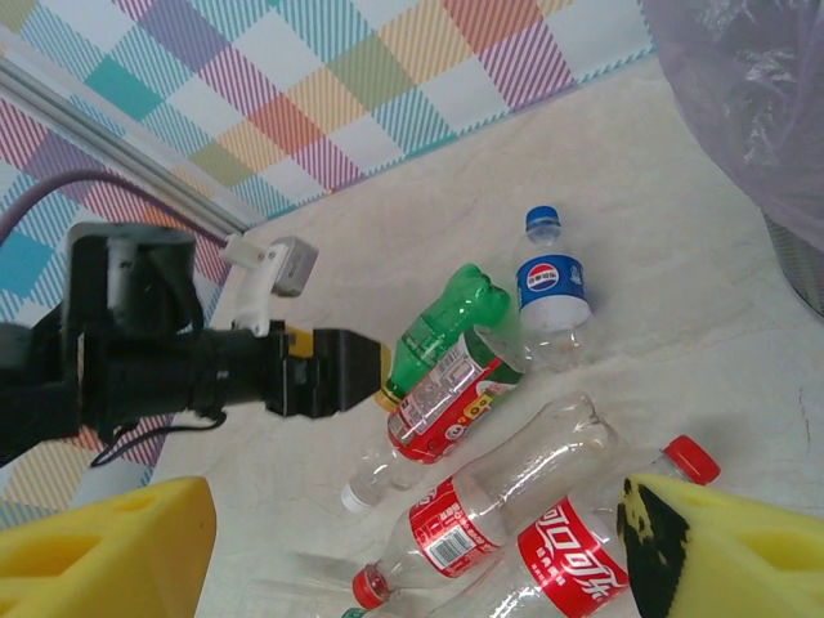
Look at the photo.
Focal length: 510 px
Q1. After giving the photo a quarter turn to the right, is the gripper above or below the blue-labelled bottle at (554, 305)?
[1] above
[2] below
A1. [1] above

Q2. Suppose the red cap at (688, 456) slid a tiny bit left within the picture. Would its on-screen distance from the green bottle at (470, 301) grow?
[1] yes
[2] no
A2. [2] no

Q3. Looking from the camera, on which side of the red cap at (688, 456) would you fail to find the green bottle at (470, 301), right or left?
[1] left
[2] right
A3. [2] right

Q4. Consider two claims. First: the red cap at (688, 456) is farther from the lens than the green bottle at (470, 301). Second: the green bottle at (470, 301) is farther from the lens than the red cap at (688, 456). Which one is correct, the second claim or the first claim?
[1] the first claim
[2] the second claim
A4. [2] the second claim

Q5. With a dark bar growing down from the image's top, would the red cap at (688, 456) stay uncovered longer than the blue-labelled bottle at (554, 305)?
[1] no
[2] yes
A5. [2] yes

